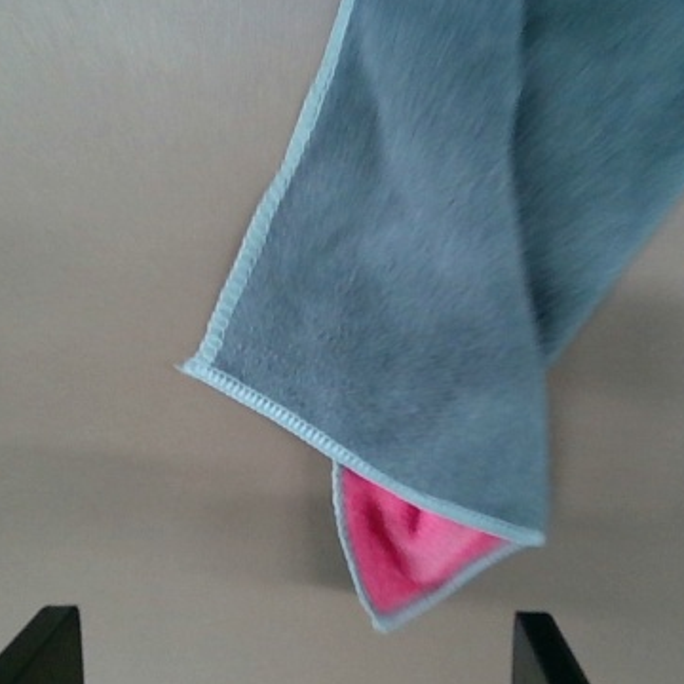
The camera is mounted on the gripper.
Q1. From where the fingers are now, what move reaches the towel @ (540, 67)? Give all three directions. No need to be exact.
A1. 66 mm to the right, 138 mm up and 63 mm forward.

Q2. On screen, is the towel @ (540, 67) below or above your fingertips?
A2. Above.

